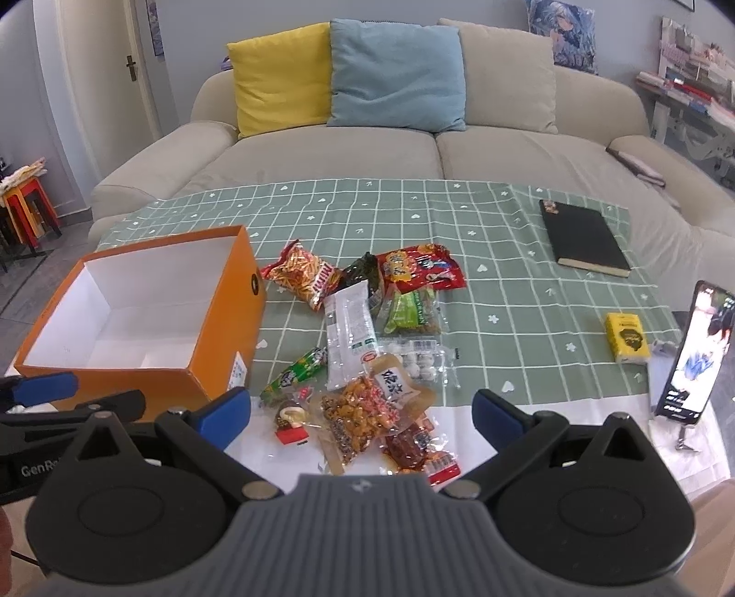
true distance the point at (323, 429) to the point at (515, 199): 57.1 cm
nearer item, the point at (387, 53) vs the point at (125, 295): The point at (125, 295)
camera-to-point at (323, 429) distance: 32.0 cm
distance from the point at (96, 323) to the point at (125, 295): 7.1 cm
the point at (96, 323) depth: 42.8 cm
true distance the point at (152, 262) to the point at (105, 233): 49.7 cm
